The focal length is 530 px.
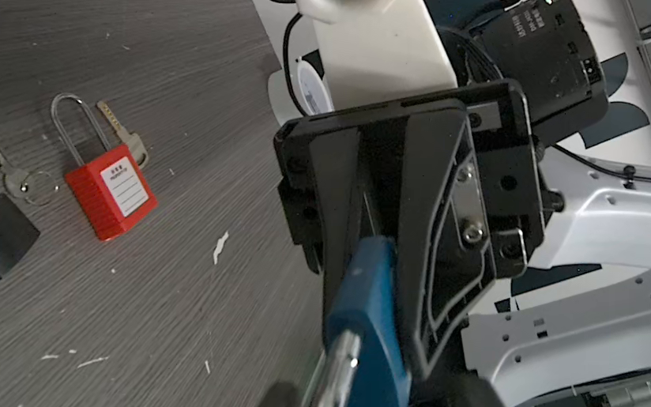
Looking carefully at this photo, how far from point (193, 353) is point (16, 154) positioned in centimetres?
17.1

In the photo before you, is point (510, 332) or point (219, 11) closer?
point (510, 332)

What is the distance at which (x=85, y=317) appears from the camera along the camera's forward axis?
1.084 ft

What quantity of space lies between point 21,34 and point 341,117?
24.6 cm

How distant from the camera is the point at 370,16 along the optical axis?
0.169 metres

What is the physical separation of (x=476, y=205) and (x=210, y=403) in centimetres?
28.1

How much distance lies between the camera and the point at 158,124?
43.1cm

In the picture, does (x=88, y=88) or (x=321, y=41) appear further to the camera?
(x=88, y=88)

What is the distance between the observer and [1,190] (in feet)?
0.990

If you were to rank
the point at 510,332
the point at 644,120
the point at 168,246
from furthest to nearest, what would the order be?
the point at 644,120 → the point at 510,332 → the point at 168,246

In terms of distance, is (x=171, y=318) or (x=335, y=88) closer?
(x=335, y=88)

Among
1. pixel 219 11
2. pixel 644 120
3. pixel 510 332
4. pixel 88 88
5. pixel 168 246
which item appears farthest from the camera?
pixel 644 120

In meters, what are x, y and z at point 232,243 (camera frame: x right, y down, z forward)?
(-0.077, 0.027, 0.478)

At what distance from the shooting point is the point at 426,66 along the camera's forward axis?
18.5 cm

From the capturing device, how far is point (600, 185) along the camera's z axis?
31.1 centimetres

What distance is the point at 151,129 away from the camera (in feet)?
1.385

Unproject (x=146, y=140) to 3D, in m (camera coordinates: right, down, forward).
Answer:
(-0.133, -0.049, 0.414)

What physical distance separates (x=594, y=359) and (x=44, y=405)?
359 mm

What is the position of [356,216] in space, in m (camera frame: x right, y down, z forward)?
(0.011, 0.002, 0.169)

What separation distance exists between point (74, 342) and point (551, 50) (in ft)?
0.954

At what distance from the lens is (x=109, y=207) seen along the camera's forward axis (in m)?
0.340

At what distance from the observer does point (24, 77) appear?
330mm

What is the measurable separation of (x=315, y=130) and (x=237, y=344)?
284 millimetres
